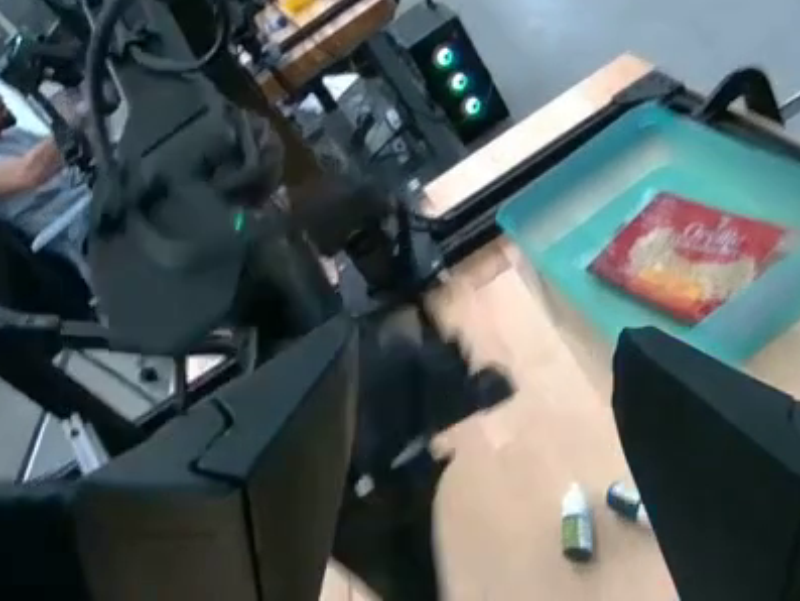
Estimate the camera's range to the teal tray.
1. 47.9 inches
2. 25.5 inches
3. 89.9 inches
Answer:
2
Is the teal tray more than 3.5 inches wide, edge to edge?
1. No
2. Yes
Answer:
2
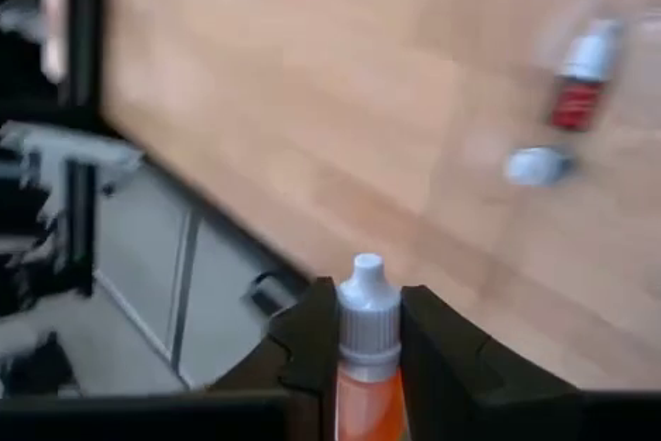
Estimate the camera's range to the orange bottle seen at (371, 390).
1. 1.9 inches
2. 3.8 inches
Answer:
2
